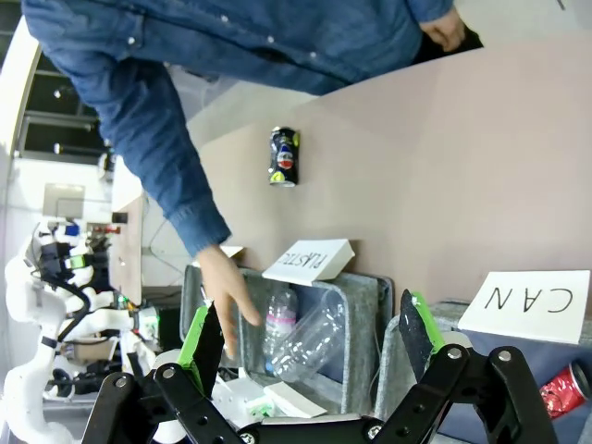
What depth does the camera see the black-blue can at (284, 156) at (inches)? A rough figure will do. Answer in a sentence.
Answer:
The black-blue can at (284, 156) is at a depth of 25 inches.
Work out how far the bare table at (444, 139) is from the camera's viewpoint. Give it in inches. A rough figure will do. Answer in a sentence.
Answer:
Looking through the camera, the bare table at (444, 139) is about 16 inches away.
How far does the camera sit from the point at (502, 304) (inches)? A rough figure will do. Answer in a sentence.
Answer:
Along the camera's viewing axis, the point at (502, 304) is 11 inches out.
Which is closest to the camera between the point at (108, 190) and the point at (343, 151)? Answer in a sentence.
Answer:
Looking at the point at (108, 190) and the point at (343, 151), what sits nearer the lens is the point at (343, 151).
